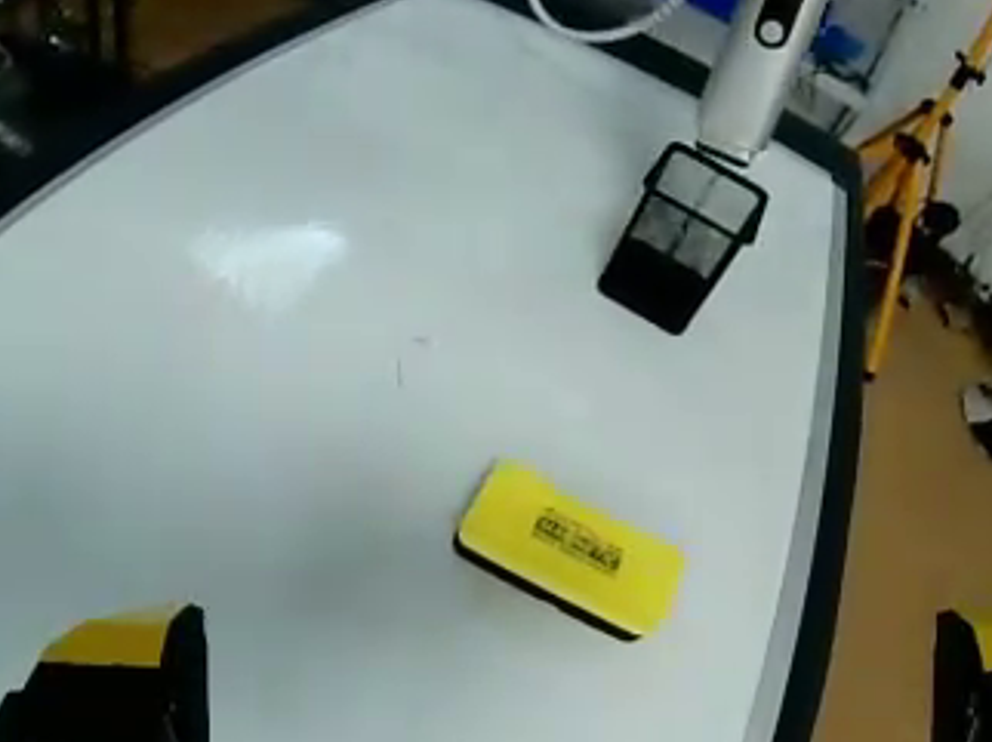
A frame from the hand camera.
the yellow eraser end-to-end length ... 108 millimeters.
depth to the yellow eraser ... 302 millimeters.
